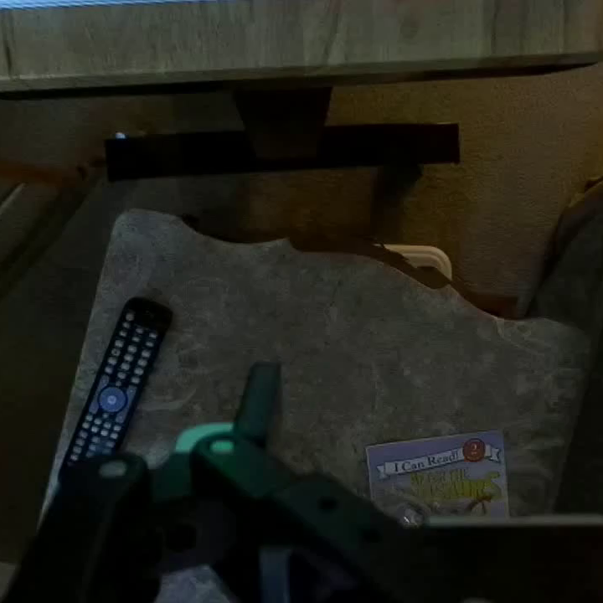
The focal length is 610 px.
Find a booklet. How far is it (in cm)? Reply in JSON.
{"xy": [439, 472], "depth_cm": 67.7}
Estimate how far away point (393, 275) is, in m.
0.67
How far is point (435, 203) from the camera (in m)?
1.30
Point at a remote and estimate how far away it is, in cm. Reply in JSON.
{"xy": [121, 381], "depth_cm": 63.4}
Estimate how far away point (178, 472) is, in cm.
11.5
